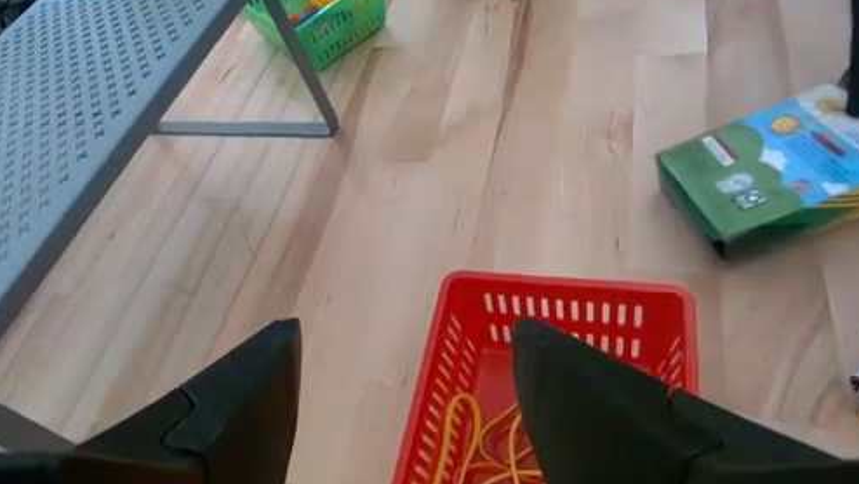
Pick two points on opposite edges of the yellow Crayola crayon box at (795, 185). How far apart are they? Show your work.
Actual size ~ 7.2 cm
Opposite edges: (766, 110), (813, 230)
Size in pixels = sqrt((813 - 766)**2 + (230 - 110)**2) = 129 px
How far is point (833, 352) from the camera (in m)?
0.264
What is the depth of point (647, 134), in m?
0.375
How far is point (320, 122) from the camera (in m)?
0.498
